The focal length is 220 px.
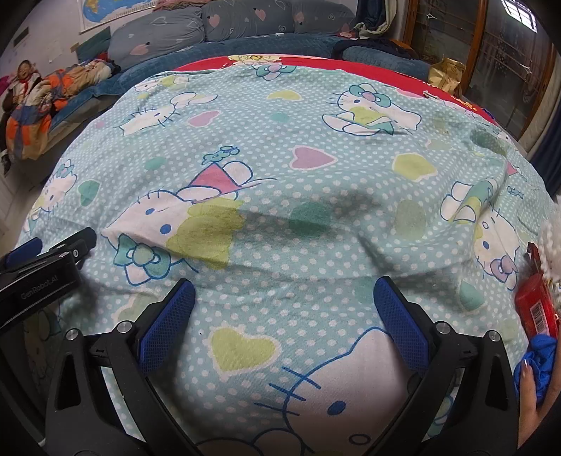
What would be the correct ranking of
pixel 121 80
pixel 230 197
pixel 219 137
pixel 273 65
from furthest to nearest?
pixel 121 80, pixel 273 65, pixel 219 137, pixel 230 197

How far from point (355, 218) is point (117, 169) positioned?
0.204m

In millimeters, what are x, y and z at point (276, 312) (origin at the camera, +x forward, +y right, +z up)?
(107, -2, -44)

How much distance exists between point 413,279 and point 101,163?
28.1 centimetres

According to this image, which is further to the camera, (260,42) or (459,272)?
(260,42)

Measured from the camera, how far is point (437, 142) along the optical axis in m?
0.190

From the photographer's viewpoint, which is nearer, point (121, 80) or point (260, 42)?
point (121, 80)

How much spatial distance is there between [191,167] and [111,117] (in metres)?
0.215

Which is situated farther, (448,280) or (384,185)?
(384,185)

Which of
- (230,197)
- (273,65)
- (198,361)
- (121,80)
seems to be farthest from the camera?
(121,80)

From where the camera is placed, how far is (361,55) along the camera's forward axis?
3.997 ft

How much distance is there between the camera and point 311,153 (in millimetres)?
168

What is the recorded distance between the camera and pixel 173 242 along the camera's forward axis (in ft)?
0.402

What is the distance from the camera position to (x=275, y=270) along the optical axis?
0.118 meters

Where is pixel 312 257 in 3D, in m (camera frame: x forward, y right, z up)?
(0.123, 0.018, -0.017)

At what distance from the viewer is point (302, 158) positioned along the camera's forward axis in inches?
6.45

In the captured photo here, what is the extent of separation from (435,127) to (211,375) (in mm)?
316

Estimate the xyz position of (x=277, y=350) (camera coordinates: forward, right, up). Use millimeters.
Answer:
(95, -1, -60)

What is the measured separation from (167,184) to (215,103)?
12.7 centimetres

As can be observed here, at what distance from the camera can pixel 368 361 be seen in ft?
0.296

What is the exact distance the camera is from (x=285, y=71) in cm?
23.7

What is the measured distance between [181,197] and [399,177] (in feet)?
0.520

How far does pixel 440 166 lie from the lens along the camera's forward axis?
0.161 meters
